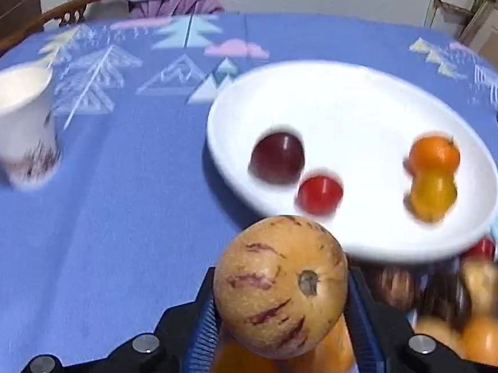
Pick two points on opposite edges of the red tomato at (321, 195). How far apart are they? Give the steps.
Real span ~ 2.9 cm
Opposite edges: (300, 185), (338, 204)
Apparent span = sqrt((338 - 300)**2 + (204 - 185)**2) = 42 px
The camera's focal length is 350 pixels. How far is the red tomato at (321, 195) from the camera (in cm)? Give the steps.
Depth = focal length * real span / apparent span = 350 * 2.9 / 42 = 24.2 cm
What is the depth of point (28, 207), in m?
0.224
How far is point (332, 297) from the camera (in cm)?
10.3
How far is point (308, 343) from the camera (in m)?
0.098
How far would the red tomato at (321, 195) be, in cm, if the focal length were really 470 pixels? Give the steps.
Depth = focal length * real span / apparent span = 470 * 2.9 / 42 = 32.5 cm
